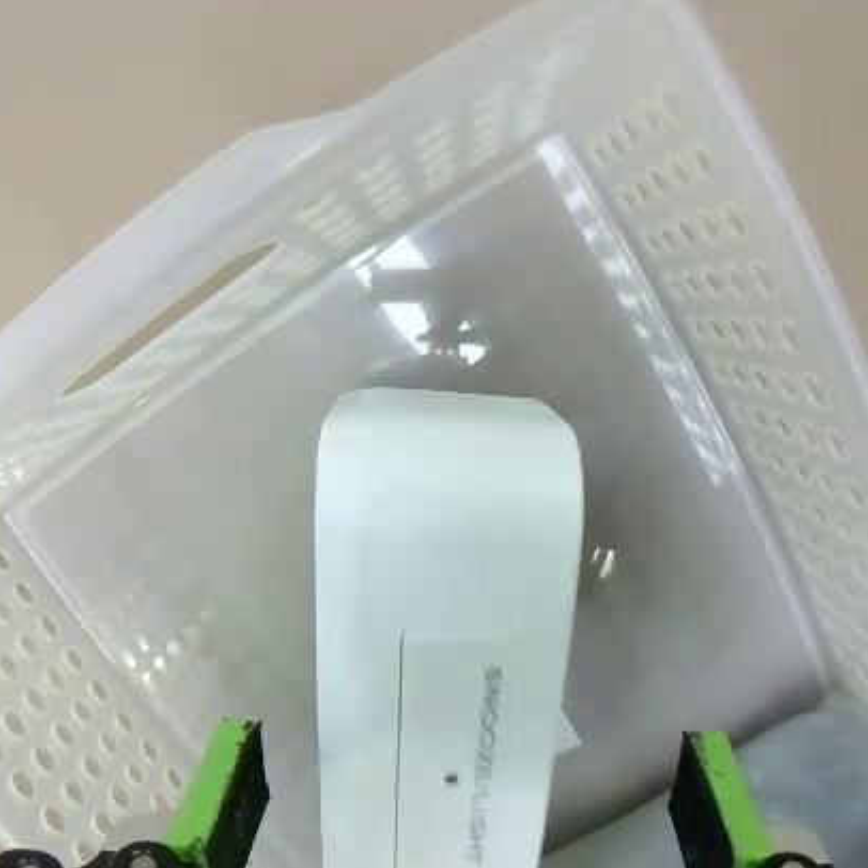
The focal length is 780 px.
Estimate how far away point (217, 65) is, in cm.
17.6
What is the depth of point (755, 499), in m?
0.190
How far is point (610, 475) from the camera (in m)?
0.194
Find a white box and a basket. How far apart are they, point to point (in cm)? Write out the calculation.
White box: pixel (445, 599), depth: about 13.5 cm
Basket: pixel (16, 685), depth: about 18.8 cm
Offset in the image plane: about 11.6 cm
Depth offset = 18.8 - 13.5 = 5.3 cm
Total distance = sqrt(offset in the image plane^2 + depth offset^2) = sqrt(11.6^2 + 5.3^2) = 12.8 cm
